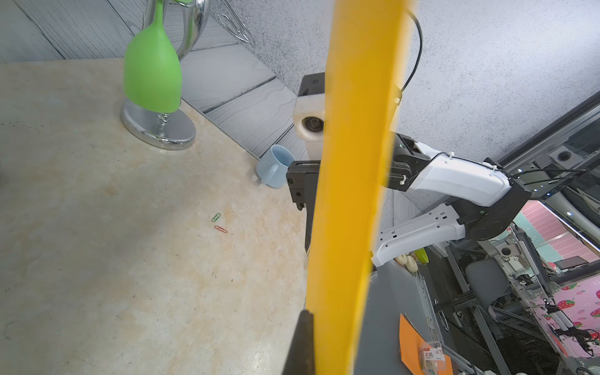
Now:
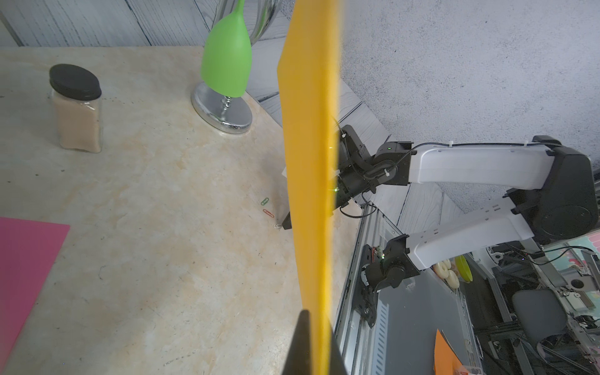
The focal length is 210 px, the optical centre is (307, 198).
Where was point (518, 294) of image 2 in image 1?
[470, 266]
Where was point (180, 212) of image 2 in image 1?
[113, 243]
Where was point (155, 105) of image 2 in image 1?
[74, 126]
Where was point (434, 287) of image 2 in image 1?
[395, 274]
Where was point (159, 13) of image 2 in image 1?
[71, 23]
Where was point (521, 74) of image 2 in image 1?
[440, 76]
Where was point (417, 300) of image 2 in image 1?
[380, 289]
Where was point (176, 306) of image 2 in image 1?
[113, 350]
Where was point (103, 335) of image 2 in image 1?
out of view
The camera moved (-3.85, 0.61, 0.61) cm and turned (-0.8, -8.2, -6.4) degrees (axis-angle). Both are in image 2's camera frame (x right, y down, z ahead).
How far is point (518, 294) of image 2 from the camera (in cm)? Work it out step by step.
Same point in image 1: (470, 266)
Lens distortion: small, but non-square pixels can throw off triangulation
Depth by eye ≈ 148.6 cm
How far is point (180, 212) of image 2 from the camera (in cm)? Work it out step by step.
Same point in image 1: (113, 243)
Lens distortion: small
Without the rotation = (113, 243) rotated by (0.8, 8.2, 6.4) degrees = (160, 217)
Shift in x = 160 - 180 = -20 px
Pixels from centre = 160 - 307 = -147 px
Depth = (focal length · move right - pixels from centre · move ahead) / shift = (210 · (-3.85) - (-147) · 0.61) / (-20) = (-808.5 - (-89.67)) / (-20) = -718.83 / (-20) = 35.9 cm
